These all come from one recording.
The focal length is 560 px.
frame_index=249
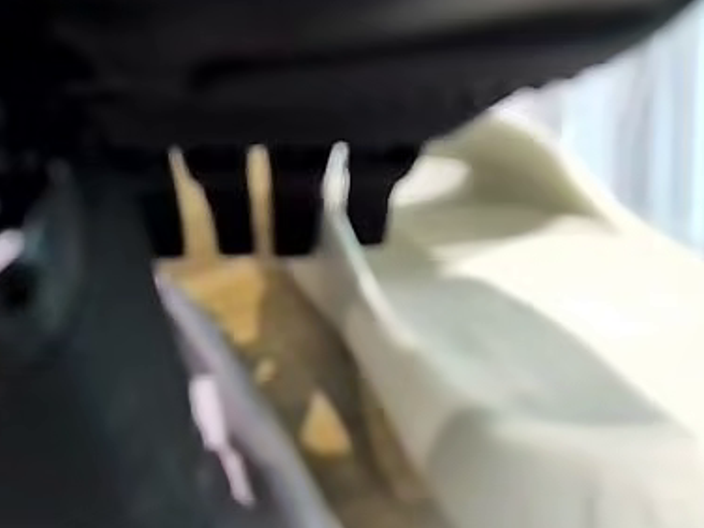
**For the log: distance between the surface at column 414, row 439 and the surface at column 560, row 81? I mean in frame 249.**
Roughly 0.07 m in a straight line.

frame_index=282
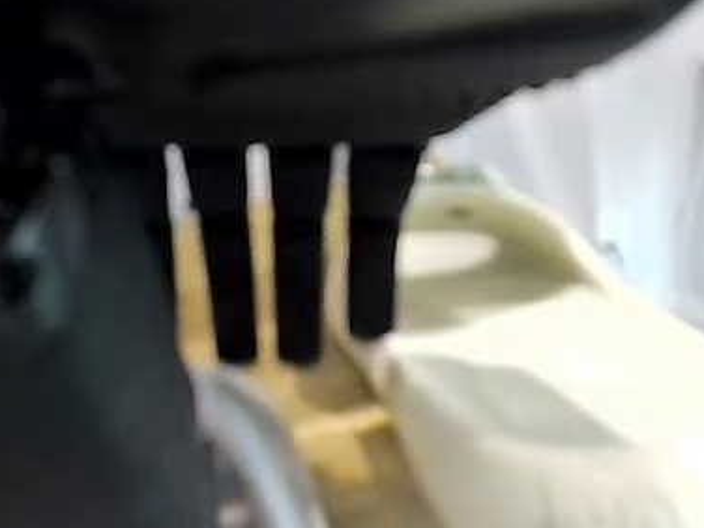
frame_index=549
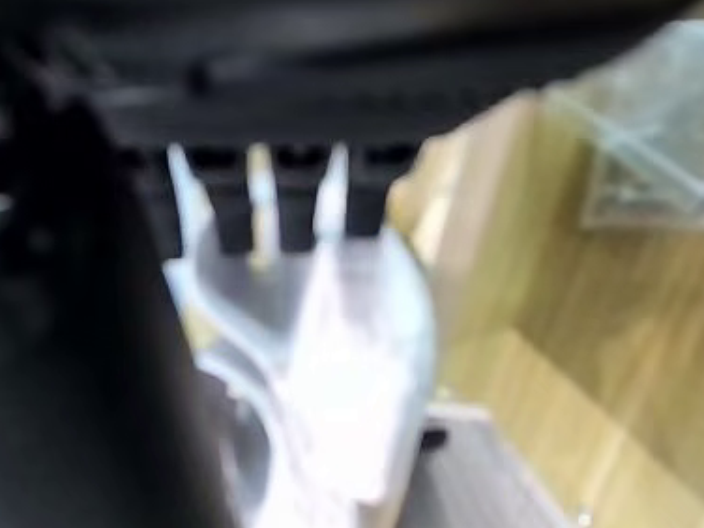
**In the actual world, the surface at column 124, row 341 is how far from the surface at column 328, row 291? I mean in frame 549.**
I'd say 0.09 m.

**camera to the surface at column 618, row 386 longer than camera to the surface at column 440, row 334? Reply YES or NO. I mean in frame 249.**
NO.

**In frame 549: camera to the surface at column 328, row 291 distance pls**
Roughly 0.16 m.

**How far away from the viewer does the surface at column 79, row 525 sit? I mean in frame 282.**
Approximately 0.07 m.

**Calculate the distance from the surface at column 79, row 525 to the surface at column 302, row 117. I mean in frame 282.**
They're about 0.06 m apart.

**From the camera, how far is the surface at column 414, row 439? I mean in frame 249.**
0.11 m or so.

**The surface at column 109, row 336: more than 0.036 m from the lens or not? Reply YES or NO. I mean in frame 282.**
YES.

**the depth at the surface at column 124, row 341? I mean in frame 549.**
Roughly 0.06 m from the viewpoint.

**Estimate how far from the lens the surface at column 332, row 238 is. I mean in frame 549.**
I'd estimate 0.15 m.

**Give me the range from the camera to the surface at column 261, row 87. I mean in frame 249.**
Maybe 0.06 m.

